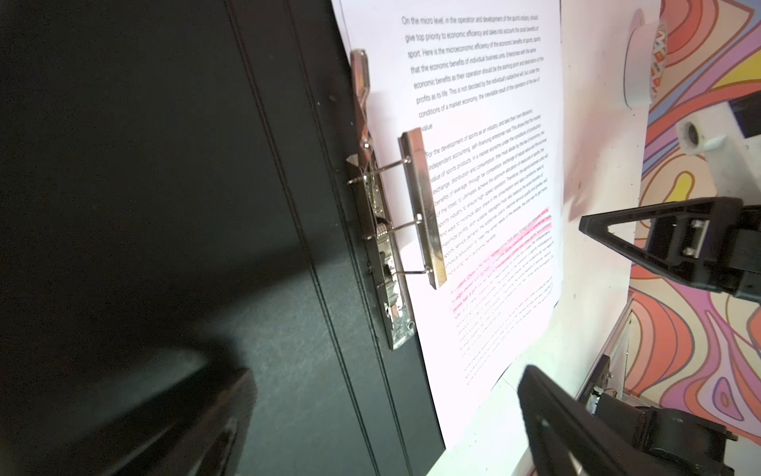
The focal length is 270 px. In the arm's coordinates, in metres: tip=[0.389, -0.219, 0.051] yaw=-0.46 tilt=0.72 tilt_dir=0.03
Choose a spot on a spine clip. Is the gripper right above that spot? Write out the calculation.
Spine clip: at (422, 206)
Where the gripper would land: (329, 341)
Gap right in the picture ≈ 0.035 m
Gap up in the picture ≈ 0.058 m
Picture right, in the arm's axes = (cos(yaw), sin(yaw)) = (cos(-0.46), sin(-0.46)) = (0.896, -0.444)
Picture up, in the arm's axes = (-sin(yaw), cos(yaw)) = (0.444, 0.896)
Move = gap right · picture right + gap up · picture up = 0.035 · (0.896, -0.444) + 0.058 · (0.444, 0.896) = (0.057, 0.036) m
Target = tip + move = (0.389, -0.219) + (0.057, 0.036) = (0.446, -0.183) m
Length of the move = √(0.057² + 0.036²) = 0.067 m
Lined up (within 0.02 m)? 0.067 ≥ 0.02, so no
